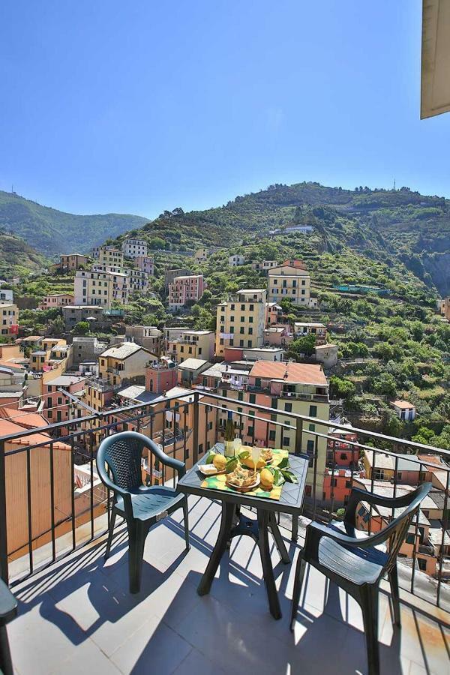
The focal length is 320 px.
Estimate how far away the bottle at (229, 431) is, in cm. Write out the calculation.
Opposite edges: (230, 411), (228, 456)
Actual size ≈ 33.2 cm
Apparent size = √((230 - 228)² + (456 - 411)²) = 45 px
Depth = focal length × actual size / apparent size = 320 × 33.2 / 45 = 236.1 cm
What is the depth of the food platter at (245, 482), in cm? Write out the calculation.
Opposite edges: (226, 482), (259, 483)
Actual size ≈ 19.9 cm
Apparent size = √((259 - 226)² + (483 - 482)²) = 33 px
Depth = focal length × actual size / apparent size = 320 × 19.9 / 33 = 193.0 cm
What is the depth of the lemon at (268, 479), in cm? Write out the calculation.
Opposite edges: (266, 468), (266, 490)
Actual size ≈ 13.1 cm
Apparent size = 490 - 468 = 22 px
Depth = focal length × actual size / apparent size = 320 × 13.1 / 22 = 190.5 cm
